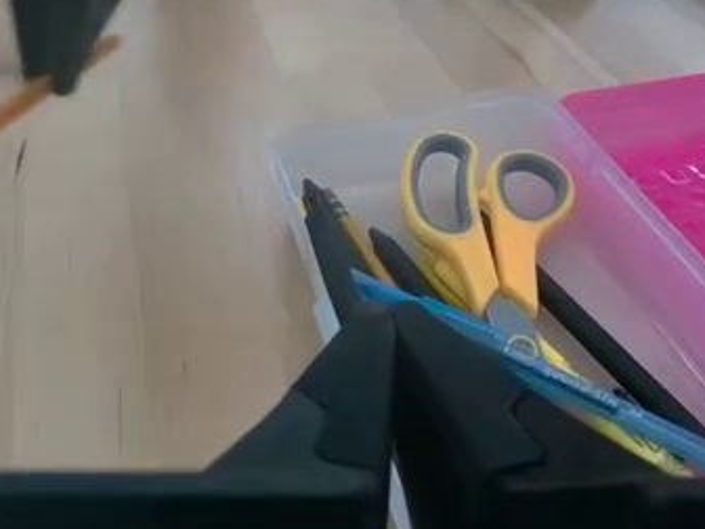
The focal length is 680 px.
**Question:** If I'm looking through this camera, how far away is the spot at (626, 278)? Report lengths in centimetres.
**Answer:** 28.1 cm

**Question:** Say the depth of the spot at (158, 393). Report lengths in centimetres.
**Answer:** 24.2 cm

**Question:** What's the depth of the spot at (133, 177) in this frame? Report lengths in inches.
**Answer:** 12.8 in

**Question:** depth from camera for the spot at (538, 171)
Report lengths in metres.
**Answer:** 0.303 m

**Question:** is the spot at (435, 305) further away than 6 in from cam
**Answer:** yes

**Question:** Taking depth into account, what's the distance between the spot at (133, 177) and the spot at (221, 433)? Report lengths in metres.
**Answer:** 0.150 m

